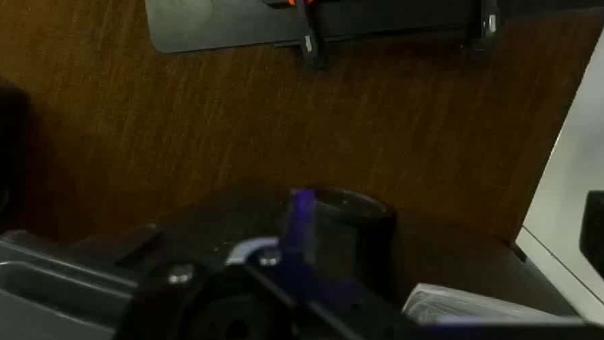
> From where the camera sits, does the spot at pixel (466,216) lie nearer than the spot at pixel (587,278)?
No
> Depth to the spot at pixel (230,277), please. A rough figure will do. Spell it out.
Twelve centimetres
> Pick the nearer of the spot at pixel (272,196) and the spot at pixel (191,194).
The spot at pixel (272,196)
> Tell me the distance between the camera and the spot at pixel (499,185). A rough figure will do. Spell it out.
One hundred fifty-two centimetres
